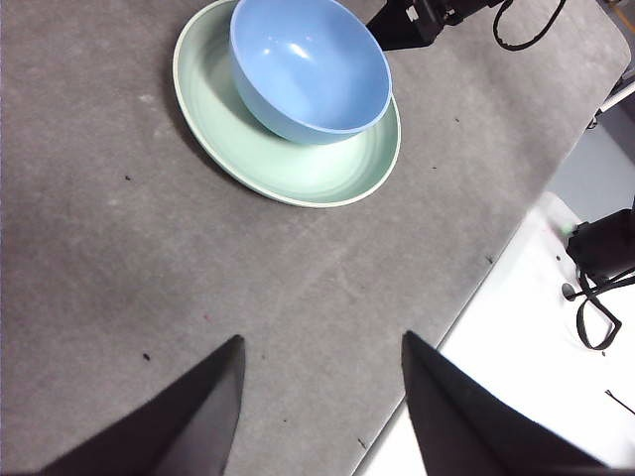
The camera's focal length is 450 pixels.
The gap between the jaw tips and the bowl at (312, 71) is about 0.343 metres.
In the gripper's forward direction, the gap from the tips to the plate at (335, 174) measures 0.283 metres.
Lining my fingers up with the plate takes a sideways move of 0.008 metres to the right.
